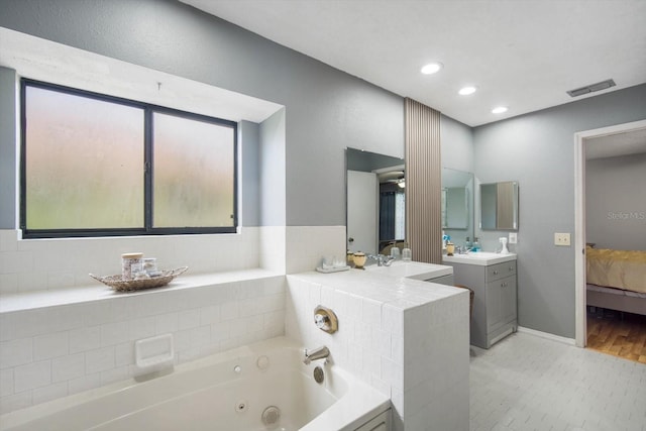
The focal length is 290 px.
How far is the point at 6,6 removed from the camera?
125cm

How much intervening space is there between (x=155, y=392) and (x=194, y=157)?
1538 millimetres

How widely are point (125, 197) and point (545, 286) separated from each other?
4.06m

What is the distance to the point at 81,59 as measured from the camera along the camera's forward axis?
1.48 meters

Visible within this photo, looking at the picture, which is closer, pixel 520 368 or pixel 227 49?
pixel 227 49

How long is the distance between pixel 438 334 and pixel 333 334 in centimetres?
55

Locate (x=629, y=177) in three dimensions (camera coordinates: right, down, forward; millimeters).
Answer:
(4962, -621, 4629)

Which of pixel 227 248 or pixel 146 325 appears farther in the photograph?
pixel 227 248

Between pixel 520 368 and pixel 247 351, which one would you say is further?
pixel 520 368

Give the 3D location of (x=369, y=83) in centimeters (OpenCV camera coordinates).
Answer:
(42, -119, 258)

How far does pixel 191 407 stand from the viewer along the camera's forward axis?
1.52 metres

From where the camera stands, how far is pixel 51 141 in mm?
1689

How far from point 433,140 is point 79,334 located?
3.29 metres

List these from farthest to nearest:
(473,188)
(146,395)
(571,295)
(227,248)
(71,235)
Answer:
(473,188) > (571,295) > (227,248) > (71,235) > (146,395)

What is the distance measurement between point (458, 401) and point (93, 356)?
1.86 meters

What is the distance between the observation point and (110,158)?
1.85 meters

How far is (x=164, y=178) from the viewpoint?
2.05 meters

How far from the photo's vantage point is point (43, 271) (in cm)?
157

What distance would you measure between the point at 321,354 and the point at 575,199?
10.1 ft

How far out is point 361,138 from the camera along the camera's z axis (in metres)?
2.51

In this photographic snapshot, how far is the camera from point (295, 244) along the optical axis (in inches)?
82.0

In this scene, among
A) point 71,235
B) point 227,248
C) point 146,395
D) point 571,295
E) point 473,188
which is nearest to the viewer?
point 146,395

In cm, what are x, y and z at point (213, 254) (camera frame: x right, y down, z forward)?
(-82, 29, 214)
